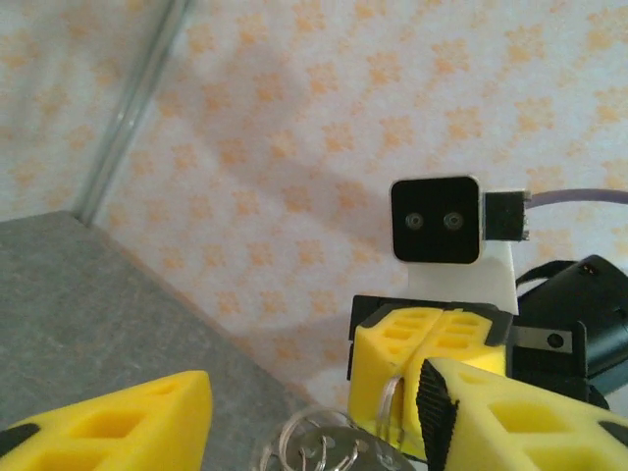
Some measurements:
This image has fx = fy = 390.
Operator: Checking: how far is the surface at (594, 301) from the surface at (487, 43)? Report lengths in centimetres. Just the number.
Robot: 44.4
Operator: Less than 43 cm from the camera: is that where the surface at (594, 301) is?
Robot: yes
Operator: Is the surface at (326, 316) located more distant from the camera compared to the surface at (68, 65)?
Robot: yes
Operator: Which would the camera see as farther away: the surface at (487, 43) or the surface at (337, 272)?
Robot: surface at (337, 272)
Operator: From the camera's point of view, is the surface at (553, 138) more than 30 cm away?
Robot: yes
